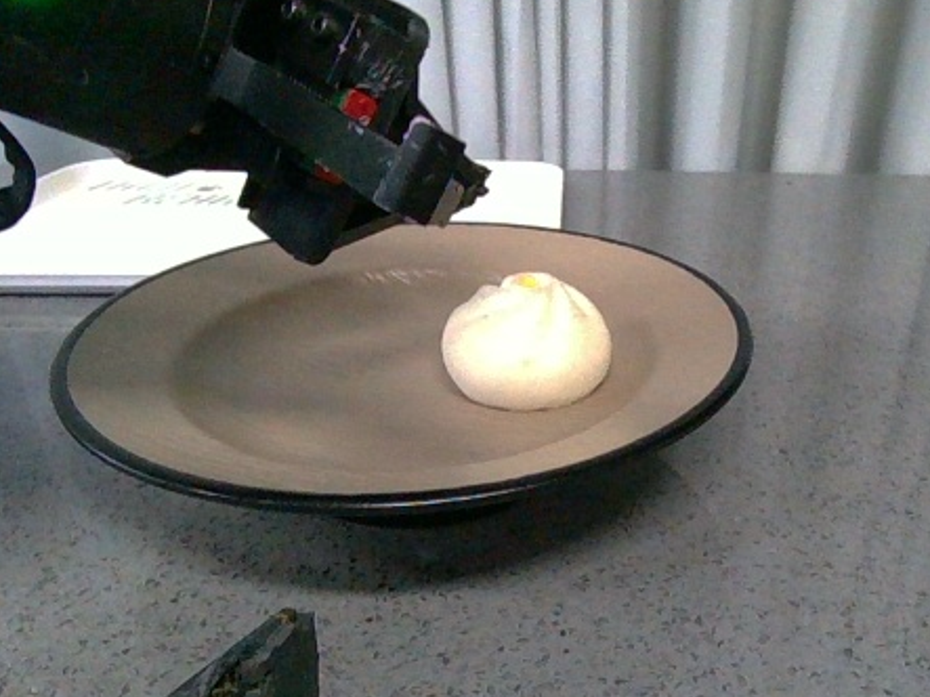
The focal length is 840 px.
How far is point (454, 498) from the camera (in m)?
0.199
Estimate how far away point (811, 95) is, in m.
0.671
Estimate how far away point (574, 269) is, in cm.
35.2
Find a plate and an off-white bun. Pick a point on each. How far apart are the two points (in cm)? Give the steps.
Plate: pixel (255, 376), depth ≈ 29.4 cm
Off-white bun: pixel (523, 343), depth ≈ 26.7 cm
Offset in the image plane ≈ 9.7 cm
Depth offset = 29.4 − 26.7 = 2.7 cm
Distance = √(offset in the image plane² + depth offset²) = √(9.7² + 2.7²) = 10.1 cm
